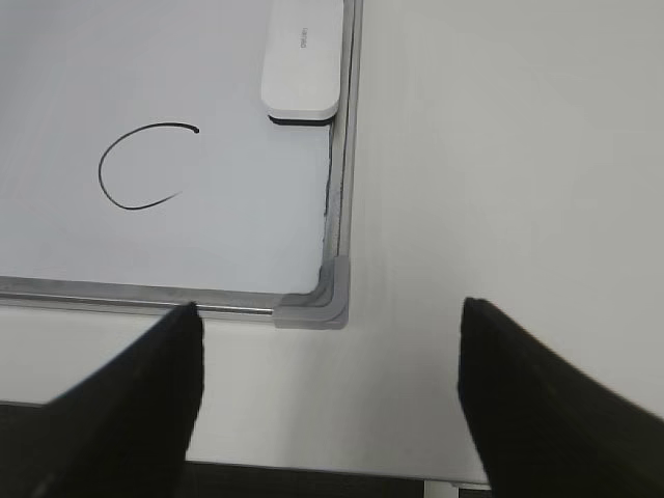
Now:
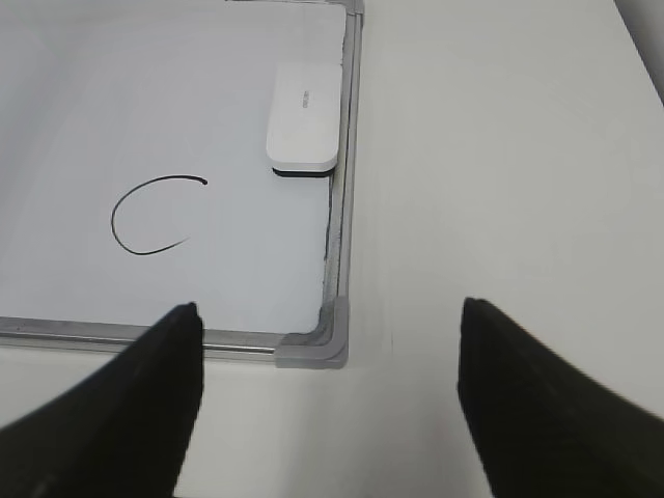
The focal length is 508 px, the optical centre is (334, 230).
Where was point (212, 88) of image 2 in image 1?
[201, 24]
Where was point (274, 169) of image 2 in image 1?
[270, 117]
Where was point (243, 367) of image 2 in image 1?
[241, 328]
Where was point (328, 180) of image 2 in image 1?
[328, 128]
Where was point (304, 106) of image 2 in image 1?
[302, 46]
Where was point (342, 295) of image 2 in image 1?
[343, 254]
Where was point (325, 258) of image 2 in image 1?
[325, 215]
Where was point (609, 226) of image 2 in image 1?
[624, 179]
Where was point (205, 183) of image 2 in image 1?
[197, 131]
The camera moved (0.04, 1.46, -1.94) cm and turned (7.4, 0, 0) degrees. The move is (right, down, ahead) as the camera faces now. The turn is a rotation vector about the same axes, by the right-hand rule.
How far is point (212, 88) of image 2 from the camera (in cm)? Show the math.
In image 1: (201, 24)
Lens distortion: small
Without the rotation = (201, 24) rotated by (-7.4, 0, 0) degrees = (207, 97)
Shift in y = 97 - 88 = 9 px, too small to triangulate
Depth by eye ≈ 51.1 cm
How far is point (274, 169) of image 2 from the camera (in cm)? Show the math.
In image 1: (270, 117)
Lens distortion: small
Without the rotation = (270, 117) rotated by (-7.4, 0, 0) degrees = (271, 184)
Shift in y = 184 - 169 = 15 px
Pixels from centre = 184 - 230 = -46 px
Depth = (focal length * move down - pixels from centre * move ahead) / shift = (508 * 1.46 - (-46) * (-1.94)) / 15 = (741.68 - 89.24) / 15 = 652.44 / 15 = 43.5 cm
